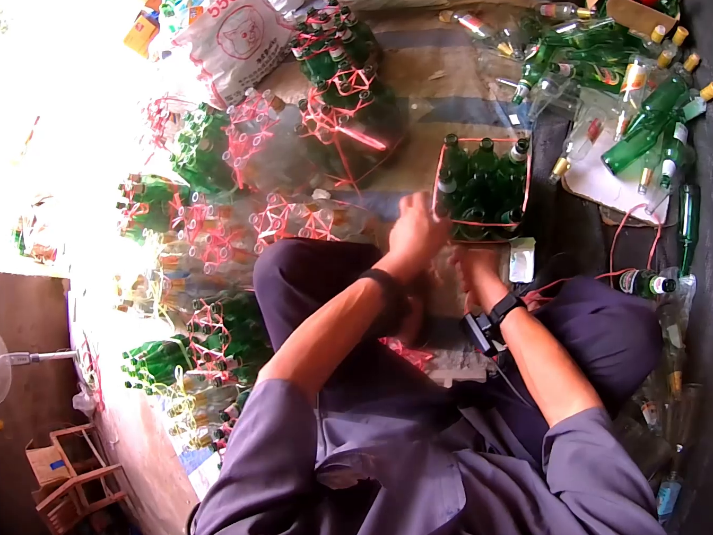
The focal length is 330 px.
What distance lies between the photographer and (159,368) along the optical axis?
2.931 ft

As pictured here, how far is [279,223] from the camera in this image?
0.673 metres

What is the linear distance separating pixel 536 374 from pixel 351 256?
30.6 cm

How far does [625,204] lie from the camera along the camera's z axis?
24.31 inches

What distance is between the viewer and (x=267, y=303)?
45.4 cm

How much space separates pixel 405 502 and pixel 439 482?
4.3 centimetres

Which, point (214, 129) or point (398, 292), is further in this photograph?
point (214, 129)

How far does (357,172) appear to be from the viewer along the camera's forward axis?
31.65 inches

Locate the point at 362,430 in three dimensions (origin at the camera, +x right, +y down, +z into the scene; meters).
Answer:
(0.000, 0.233, 0.429)

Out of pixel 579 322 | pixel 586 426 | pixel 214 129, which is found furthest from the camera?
pixel 214 129

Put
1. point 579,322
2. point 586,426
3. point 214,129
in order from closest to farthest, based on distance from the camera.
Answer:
point 586,426 → point 579,322 → point 214,129

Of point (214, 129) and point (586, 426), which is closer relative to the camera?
point (586, 426)

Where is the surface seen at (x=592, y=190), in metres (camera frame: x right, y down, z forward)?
(0.596, -0.195, 0.658)

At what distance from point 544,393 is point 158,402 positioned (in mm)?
1472

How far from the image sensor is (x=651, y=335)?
0.869 feet

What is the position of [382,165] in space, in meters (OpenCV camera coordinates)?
(0.065, -0.270, 0.845)

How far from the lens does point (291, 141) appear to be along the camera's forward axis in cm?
81.1

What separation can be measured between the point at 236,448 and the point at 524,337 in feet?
1.140

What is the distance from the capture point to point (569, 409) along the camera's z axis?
276 millimetres

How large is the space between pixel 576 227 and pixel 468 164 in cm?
35.0

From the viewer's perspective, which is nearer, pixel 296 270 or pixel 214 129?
pixel 296 270

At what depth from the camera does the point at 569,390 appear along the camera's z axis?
0.926 ft

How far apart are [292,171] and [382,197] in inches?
10.03
